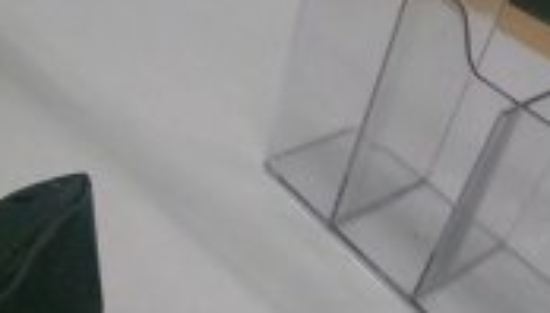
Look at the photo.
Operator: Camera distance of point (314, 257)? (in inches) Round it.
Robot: 10
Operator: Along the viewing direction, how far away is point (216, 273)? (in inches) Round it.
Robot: 9
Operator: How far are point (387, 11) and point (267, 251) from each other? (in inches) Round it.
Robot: 4
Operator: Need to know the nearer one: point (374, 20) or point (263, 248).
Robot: point (374, 20)
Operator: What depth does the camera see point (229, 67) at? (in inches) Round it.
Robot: 13
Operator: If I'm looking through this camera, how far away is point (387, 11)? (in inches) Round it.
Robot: 8
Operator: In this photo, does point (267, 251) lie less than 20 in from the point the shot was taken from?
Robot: Yes
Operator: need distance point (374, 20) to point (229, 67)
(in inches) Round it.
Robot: 5
